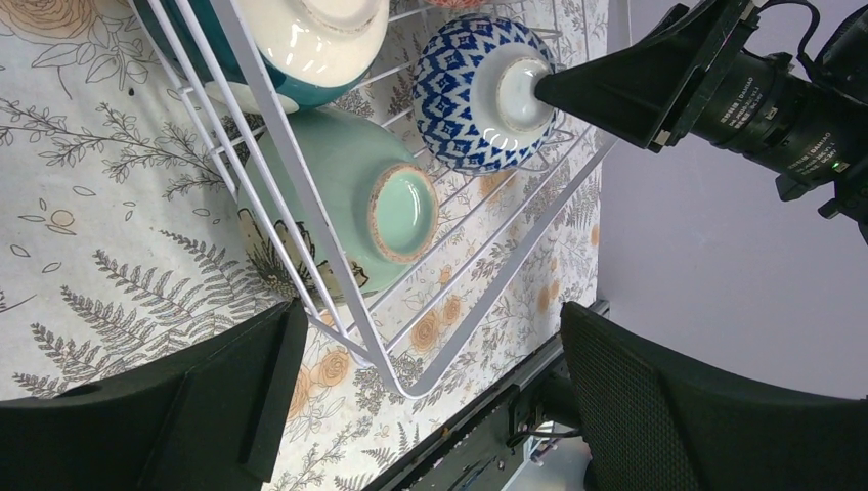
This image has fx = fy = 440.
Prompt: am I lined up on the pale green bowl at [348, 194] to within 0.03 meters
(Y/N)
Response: N

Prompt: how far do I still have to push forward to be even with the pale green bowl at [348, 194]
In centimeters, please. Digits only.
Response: 7.5

